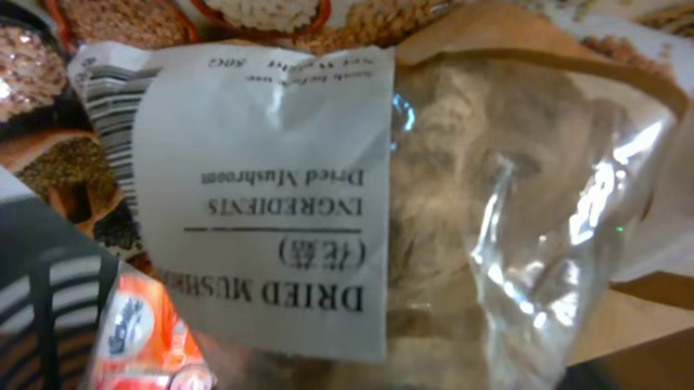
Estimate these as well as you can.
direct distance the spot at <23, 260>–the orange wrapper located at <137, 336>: 69mm
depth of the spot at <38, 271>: 187mm
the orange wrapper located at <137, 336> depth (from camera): 190mm
